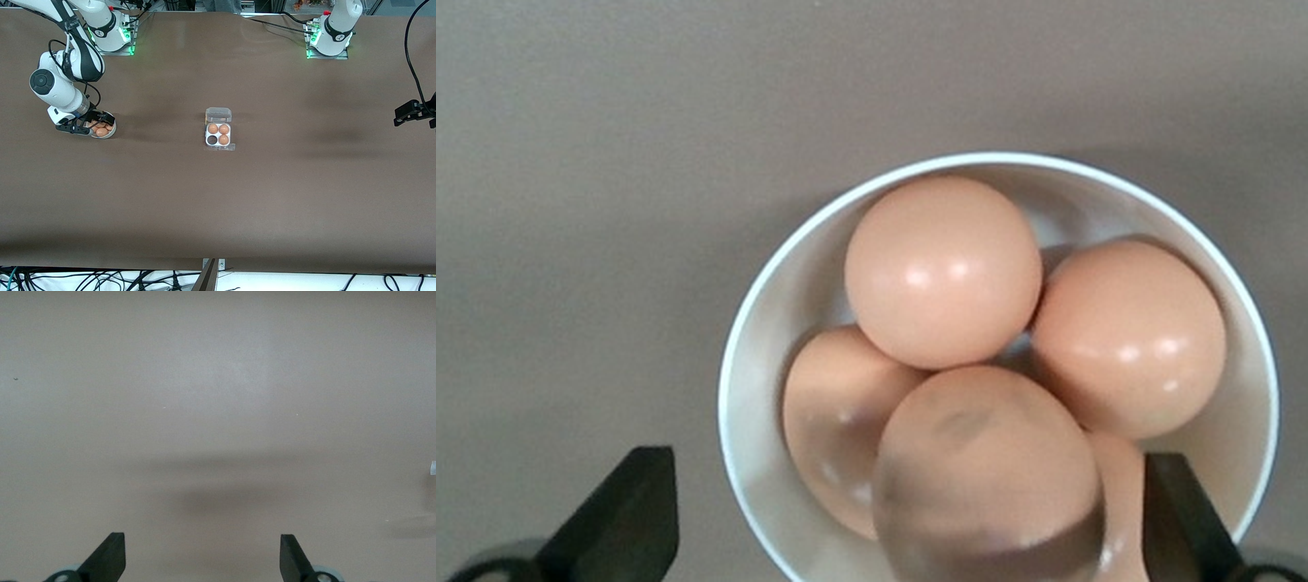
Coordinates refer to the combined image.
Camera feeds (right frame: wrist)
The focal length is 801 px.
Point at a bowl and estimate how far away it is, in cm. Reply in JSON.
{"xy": [765, 382], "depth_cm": 18.4}
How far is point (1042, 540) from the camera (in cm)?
13.4
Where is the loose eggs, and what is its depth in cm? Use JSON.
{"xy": [976, 391], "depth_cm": 15.1}
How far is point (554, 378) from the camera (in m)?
0.217
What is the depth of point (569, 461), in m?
0.222
